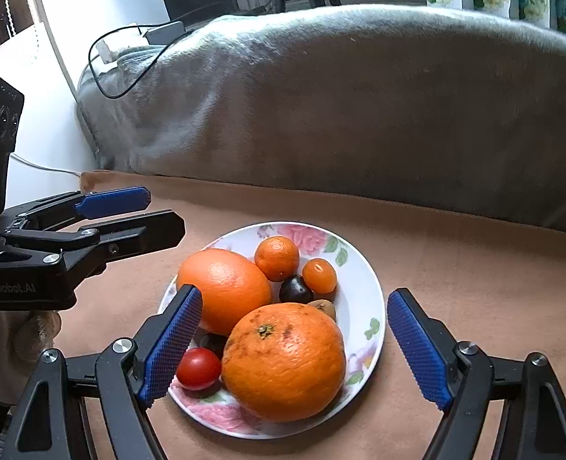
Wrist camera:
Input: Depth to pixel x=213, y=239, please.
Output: around 30.0 cm
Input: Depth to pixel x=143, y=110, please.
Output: around 30.1 cm
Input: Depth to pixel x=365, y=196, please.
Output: around 26.2 cm
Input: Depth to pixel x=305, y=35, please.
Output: around 17.0 cm
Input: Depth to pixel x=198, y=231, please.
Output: around 31.4 cm
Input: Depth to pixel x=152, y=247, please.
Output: around 12.6 cm
